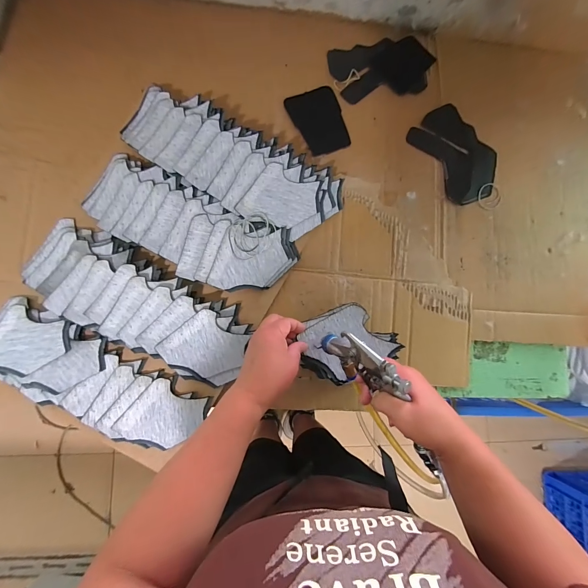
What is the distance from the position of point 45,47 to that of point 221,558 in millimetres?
797

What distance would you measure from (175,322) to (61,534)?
4.079 ft

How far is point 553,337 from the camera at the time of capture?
0.560m

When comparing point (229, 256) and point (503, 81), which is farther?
point (503, 81)

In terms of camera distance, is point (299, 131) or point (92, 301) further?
point (299, 131)

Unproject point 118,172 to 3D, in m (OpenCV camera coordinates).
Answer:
(-0.291, -0.201, 0.496)

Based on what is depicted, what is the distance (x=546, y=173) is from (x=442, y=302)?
343mm

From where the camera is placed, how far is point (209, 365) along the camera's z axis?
0.478 metres

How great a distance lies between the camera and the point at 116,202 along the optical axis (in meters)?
0.488

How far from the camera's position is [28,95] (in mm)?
511

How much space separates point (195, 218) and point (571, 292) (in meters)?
0.690

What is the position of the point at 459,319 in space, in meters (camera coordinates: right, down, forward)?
(0.296, 0.045, 0.539)

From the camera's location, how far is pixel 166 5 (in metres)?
0.578

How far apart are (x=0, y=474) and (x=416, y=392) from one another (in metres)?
1.547

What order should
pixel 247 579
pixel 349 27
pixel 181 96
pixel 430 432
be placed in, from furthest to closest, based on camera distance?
pixel 349 27 → pixel 181 96 → pixel 430 432 → pixel 247 579

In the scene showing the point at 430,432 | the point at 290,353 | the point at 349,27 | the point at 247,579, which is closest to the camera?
the point at 247,579

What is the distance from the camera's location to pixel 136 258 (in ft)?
1.627

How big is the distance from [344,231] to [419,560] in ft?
1.446

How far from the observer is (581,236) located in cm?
57.5

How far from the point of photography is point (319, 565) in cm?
22.2

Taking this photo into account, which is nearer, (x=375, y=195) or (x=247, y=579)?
(x=247, y=579)

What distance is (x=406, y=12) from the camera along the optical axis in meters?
0.558

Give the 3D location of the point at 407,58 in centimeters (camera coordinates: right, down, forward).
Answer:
(22.4, -46.5, 59.2)
